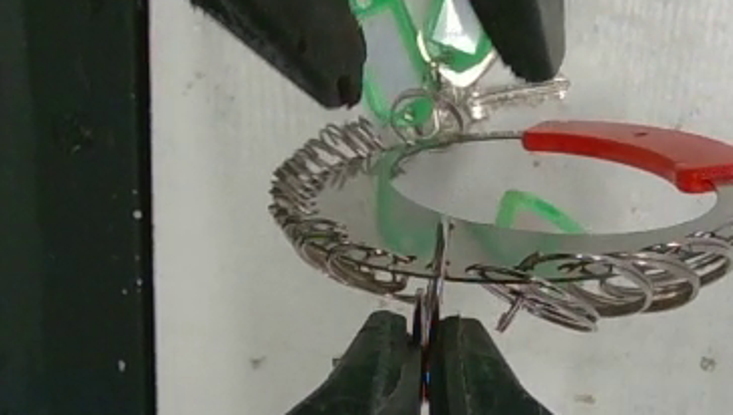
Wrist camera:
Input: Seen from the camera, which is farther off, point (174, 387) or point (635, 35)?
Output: Point (174, 387)
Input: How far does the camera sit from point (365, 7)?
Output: 11.0 inches
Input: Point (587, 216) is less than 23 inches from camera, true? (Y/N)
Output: Y
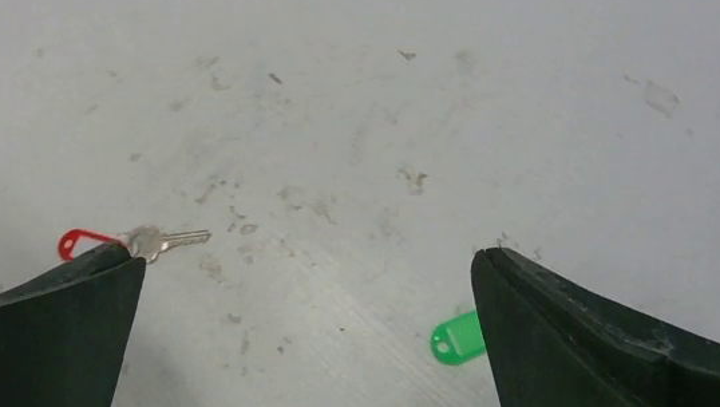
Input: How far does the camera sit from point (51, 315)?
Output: 3.7 inches
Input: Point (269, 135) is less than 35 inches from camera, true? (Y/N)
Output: Y
